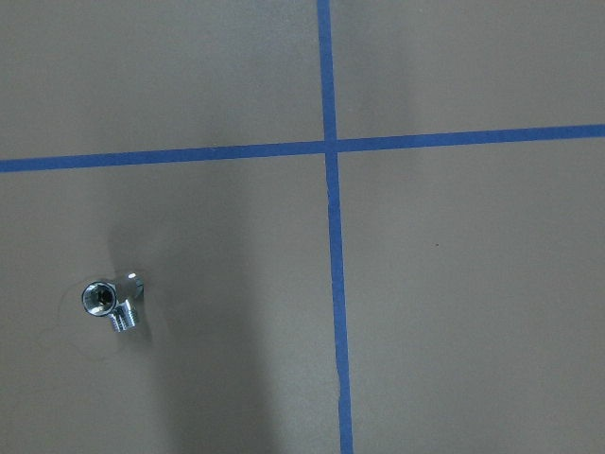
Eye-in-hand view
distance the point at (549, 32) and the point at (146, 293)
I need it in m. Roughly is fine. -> 0.39 metres.
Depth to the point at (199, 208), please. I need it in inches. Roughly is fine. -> 14 inches.
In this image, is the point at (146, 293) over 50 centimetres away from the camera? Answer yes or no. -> No.
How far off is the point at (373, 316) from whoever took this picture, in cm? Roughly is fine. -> 36 centimetres.
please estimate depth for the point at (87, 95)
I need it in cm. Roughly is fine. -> 35 centimetres.
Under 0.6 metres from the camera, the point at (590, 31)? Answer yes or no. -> Yes.
